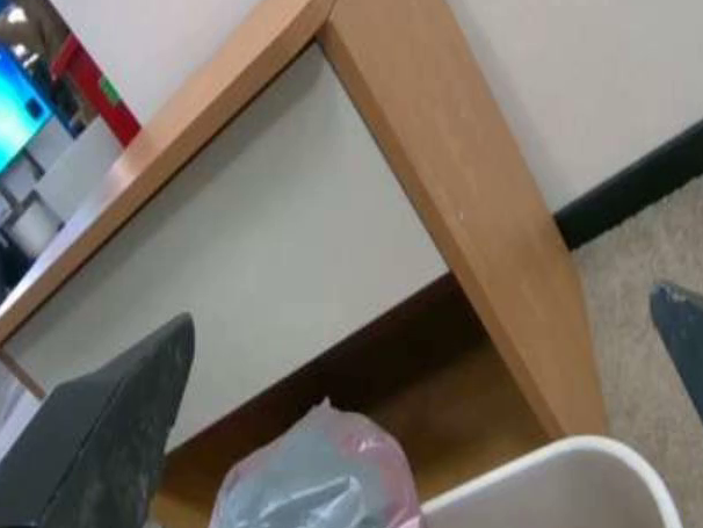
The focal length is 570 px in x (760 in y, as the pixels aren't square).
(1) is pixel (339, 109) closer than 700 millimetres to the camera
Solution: yes
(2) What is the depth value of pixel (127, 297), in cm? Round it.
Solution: 46 centimetres from the camera.
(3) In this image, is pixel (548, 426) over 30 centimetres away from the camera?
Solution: yes
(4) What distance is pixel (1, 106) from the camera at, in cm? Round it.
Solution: It's 577 centimetres away.
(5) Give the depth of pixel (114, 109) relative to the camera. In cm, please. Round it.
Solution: That's 97 centimetres.
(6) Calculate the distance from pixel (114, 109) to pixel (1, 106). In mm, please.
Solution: My estimate is 5782 millimetres.
